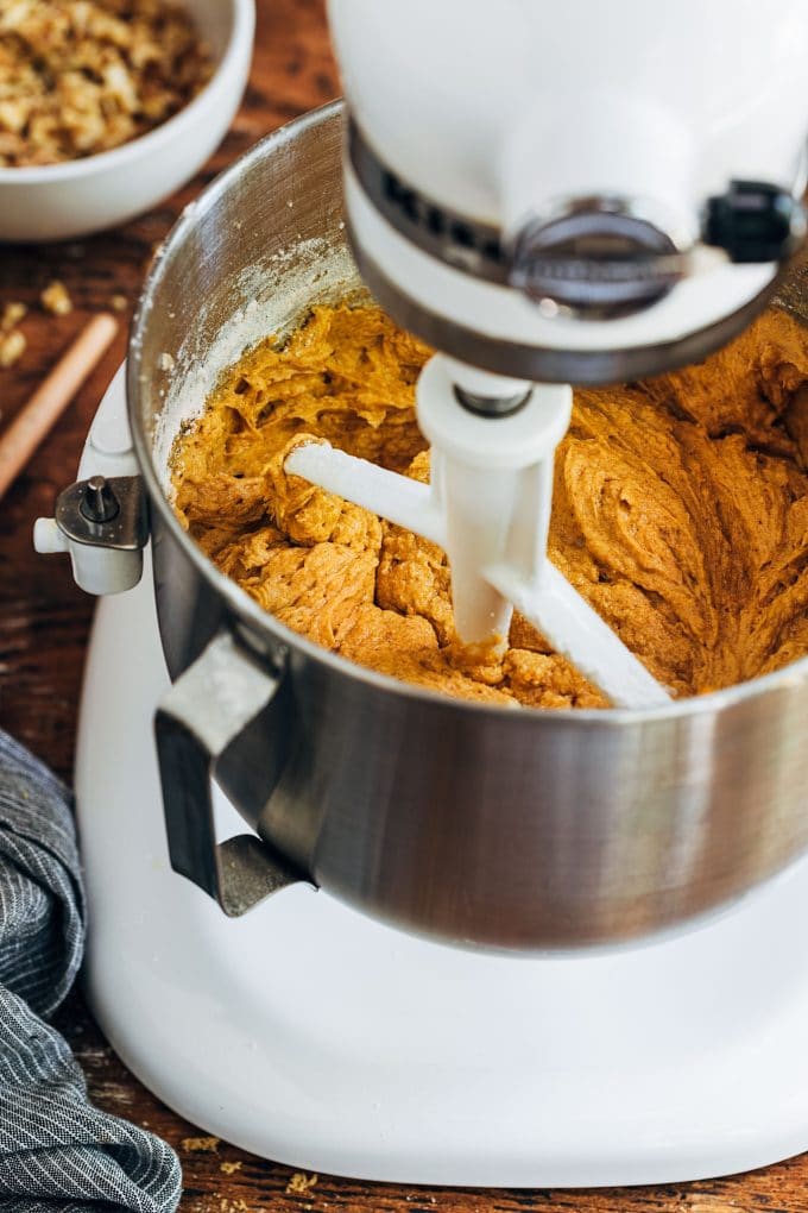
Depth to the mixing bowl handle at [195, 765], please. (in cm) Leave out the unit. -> 75.9
